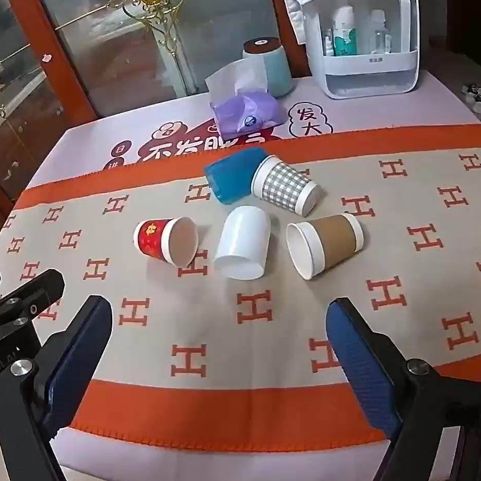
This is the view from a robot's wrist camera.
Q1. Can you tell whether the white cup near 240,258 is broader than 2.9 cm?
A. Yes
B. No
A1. A.

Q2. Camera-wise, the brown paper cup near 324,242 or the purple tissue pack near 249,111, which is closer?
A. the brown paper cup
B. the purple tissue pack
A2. A.

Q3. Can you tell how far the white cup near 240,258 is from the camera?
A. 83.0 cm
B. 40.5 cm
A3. B.

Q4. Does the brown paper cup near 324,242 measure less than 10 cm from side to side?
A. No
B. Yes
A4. B.

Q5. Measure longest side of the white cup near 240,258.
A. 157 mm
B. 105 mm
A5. B.

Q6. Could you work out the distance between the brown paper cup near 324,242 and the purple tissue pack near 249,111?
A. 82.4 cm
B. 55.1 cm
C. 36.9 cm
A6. C.

